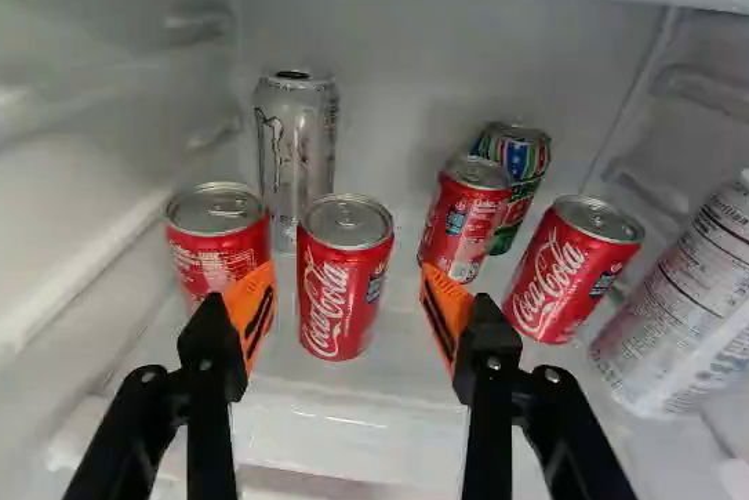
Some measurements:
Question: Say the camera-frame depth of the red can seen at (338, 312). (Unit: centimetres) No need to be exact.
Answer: It's roughly 19 centimetres from the lens.

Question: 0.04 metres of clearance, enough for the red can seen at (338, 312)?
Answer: no

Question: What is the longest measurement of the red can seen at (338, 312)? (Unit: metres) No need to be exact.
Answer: 0.11 metres.

